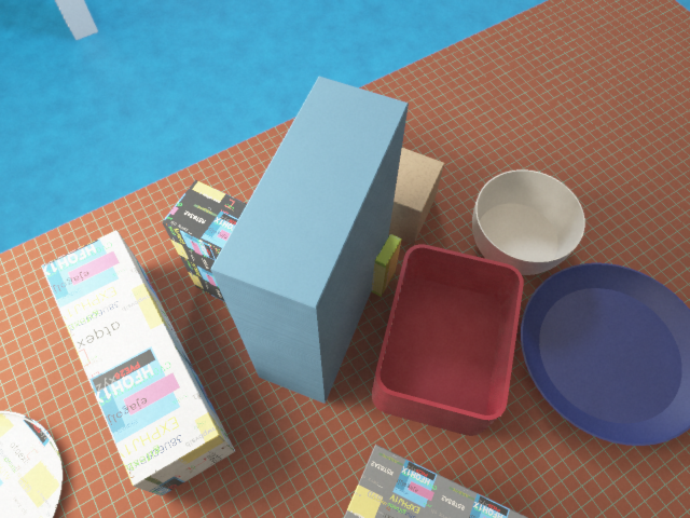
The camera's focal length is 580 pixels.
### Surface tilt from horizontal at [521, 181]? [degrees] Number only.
85

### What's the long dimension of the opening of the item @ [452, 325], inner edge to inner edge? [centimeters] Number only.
15

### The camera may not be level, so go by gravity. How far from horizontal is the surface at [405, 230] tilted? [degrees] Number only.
90

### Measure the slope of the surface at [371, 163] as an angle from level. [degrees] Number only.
0

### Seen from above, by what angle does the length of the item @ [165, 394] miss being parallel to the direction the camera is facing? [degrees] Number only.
32

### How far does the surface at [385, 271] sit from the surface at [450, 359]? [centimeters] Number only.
12

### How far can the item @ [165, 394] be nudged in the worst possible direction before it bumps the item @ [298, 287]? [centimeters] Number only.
5

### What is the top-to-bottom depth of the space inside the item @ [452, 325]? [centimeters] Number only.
7

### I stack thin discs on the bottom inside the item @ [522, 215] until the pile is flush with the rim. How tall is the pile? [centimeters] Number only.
5

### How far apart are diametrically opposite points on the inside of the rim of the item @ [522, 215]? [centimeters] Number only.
11

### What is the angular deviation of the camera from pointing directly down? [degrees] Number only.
27

